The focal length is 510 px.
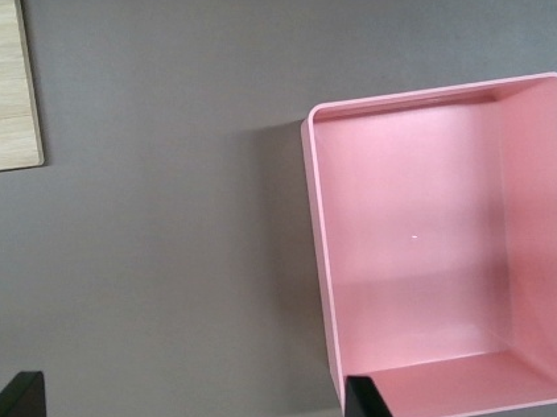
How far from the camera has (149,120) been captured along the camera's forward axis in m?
0.541

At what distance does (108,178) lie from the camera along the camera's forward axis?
21.40 inches

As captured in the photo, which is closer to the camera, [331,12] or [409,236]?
[331,12]

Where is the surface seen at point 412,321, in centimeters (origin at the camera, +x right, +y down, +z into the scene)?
(15.4, 13.1, 60.8)

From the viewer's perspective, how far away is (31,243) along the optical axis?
54.1 centimetres

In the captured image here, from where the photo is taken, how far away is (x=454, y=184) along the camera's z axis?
594 millimetres

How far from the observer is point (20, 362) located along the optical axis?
1.825ft

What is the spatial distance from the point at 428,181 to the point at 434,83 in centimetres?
10.8

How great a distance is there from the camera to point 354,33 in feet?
1.830

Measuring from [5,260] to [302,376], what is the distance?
36.2 centimetres

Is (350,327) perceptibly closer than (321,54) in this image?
No

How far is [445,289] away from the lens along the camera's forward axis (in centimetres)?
60.8

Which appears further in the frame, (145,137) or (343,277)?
(343,277)

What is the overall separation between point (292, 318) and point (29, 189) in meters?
0.326

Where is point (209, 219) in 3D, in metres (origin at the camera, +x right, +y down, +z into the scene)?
(-0.077, 0.012, 0.564)

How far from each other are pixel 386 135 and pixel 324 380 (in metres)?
0.291

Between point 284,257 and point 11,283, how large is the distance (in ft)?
1.005

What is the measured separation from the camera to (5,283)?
54.3 centimetres

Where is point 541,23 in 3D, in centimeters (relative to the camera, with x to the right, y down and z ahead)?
(28.9, -20.4, 58.2)

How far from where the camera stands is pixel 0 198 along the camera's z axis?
53.1 centimetres

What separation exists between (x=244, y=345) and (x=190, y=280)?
98 mm
